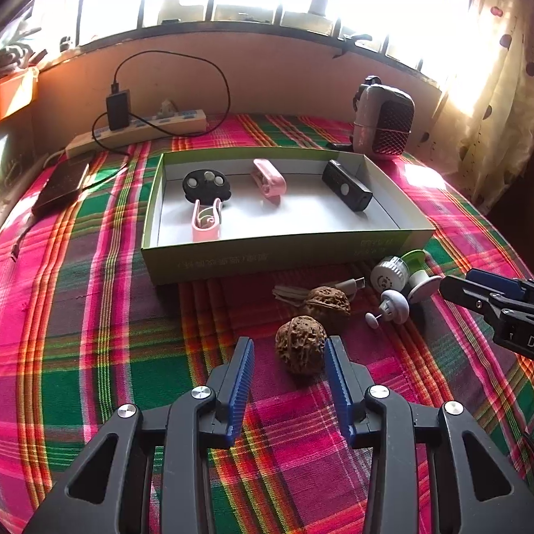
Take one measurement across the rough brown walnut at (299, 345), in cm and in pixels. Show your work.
True span: about 3.2 cm
Edges: (297, 374), (303, 316)
Span in the image = sqrt((303 - 297)^2 + (374 - 316)^2) = 58 px
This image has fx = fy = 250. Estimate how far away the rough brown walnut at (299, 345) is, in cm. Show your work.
Depth = focal length * true span / span in the image = 250 * 3.2 / 58 = 13.8 cm
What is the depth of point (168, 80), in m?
0.34
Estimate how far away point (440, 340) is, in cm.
17.0
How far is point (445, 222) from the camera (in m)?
0.29
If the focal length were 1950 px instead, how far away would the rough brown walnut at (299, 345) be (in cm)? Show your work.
Depth = focal length * true span / span in the image = 1950 * 3.2 / 58 = 107.6 cm
